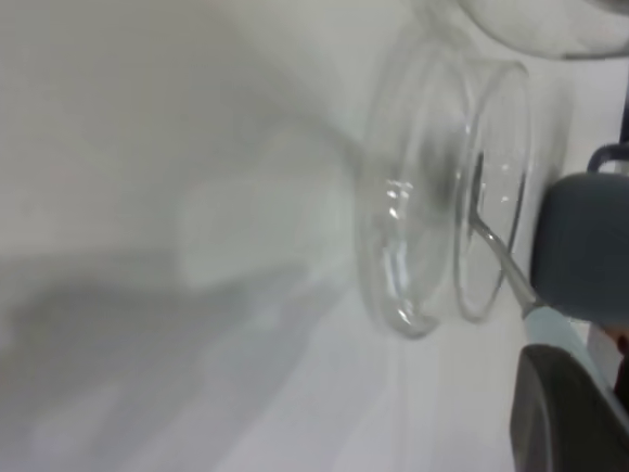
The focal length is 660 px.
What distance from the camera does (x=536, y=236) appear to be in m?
0.399

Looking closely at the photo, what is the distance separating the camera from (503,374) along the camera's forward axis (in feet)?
1.223

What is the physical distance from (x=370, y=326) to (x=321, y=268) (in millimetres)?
39

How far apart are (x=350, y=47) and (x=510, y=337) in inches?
10.45

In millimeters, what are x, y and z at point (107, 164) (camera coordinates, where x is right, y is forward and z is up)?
(-29, 94, 10)

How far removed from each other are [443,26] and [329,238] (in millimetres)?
83

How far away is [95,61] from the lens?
0.294 ft

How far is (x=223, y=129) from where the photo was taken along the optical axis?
0.379 feet

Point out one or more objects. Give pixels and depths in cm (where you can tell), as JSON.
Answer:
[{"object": "spoon", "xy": [500, 255]}, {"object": "cup lid", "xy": [409, 202], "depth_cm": 19.7}]

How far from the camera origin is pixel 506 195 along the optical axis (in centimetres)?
31.3

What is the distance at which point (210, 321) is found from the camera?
12.1cm

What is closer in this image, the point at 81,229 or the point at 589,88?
the point at 81,229

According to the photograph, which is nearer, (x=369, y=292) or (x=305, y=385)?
(x=305, y=385)

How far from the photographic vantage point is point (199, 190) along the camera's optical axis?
0.112m

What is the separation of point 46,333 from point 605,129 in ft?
2.171

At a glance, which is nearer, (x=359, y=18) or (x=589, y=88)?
(x=359, y=18)

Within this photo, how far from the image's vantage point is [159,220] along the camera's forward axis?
4.14 inches

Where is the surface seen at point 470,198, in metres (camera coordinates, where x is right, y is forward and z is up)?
(0.059, 0.253, 0.015)
